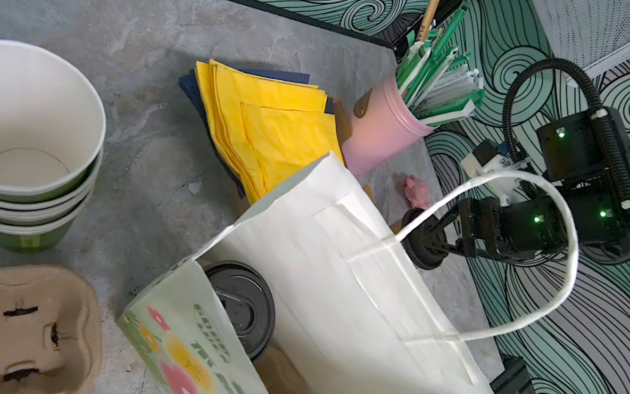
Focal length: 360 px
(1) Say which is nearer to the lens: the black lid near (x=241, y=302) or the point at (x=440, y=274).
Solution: the black lid near (x=241, y=302)
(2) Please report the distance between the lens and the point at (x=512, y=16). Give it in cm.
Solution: The point at (x=512, y=16) sits about 76.0cm away.
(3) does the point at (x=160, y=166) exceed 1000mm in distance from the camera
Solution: No
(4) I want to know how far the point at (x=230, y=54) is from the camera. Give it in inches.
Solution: It's 22.4in away.
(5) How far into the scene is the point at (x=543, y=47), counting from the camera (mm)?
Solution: The point at (x=543, y=47) sits about 720mm away.
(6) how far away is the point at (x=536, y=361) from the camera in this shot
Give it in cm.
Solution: It's about 74.7cm away.
